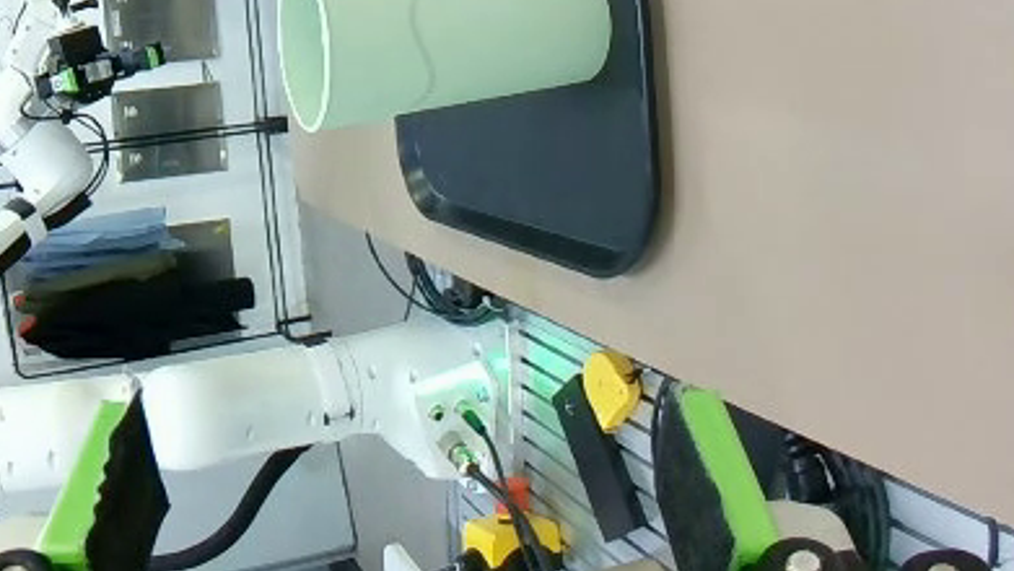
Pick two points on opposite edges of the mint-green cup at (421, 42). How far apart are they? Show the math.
True size ≈ 17.2 cm
Endpoints: (278, 42), (608, 42)
Size in the image = 608 − 278 = 330 px
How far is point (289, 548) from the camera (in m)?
4.797
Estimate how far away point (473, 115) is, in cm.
64.6
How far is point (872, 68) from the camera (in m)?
0.319
